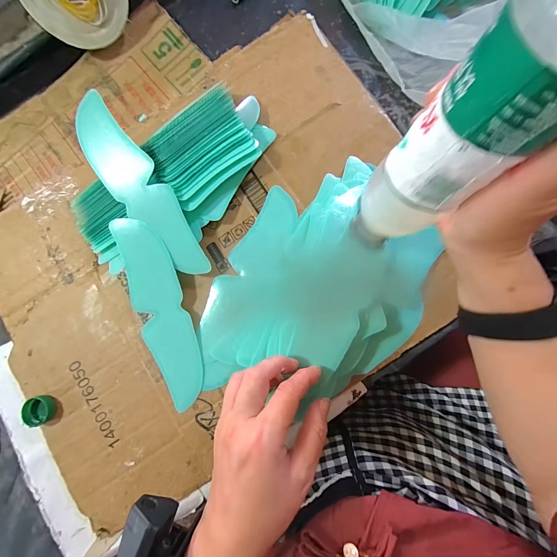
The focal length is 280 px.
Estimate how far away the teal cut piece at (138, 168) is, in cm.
30.6
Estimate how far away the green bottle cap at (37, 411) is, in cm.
32.2
